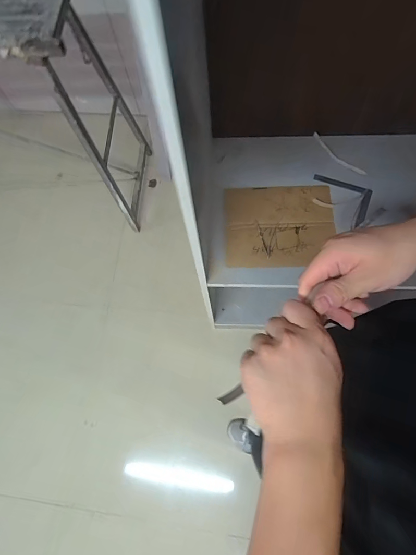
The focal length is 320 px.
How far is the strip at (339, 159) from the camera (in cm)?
97.2
